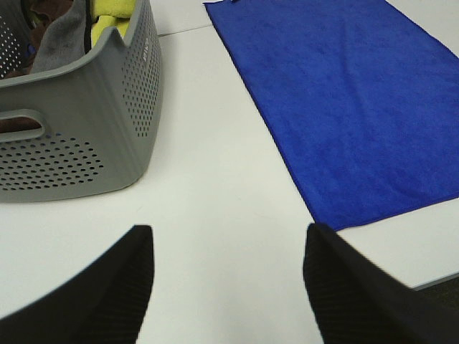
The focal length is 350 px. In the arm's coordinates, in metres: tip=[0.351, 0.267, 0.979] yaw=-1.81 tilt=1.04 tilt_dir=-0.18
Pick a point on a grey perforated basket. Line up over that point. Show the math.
Grey perforated basket: at (79, 137)
Spot straight below the gripper: below the image
Offset right in the image ≈ -0.164 m
Offset up in the image ≈ 0.193 m
Image right, in the arm's axes = (cos(yaw), sin(yaw)) = (cos(-1.81), sin(-1.81)) = (-0.237, -0.972)
Image up, in the arm's axes = (-sin(yaw), cos(yaw)) = (0.972, -0.237)
Move = offset right × image right + offset up × image up = -0.164 × (-0.237, -0.972) + 0.193 × (0.972, -0.237) = (0.226, 0.114) m
New position = tip + move = (0.351, 0.267) + (0.226, 0.114) = (0.577, 0.381) m
Length of the move = √(0.226² + 0.114²) = 0.253 m
Lined up already (within 0.02 m)? 0.253 ≥ 0.02, so no
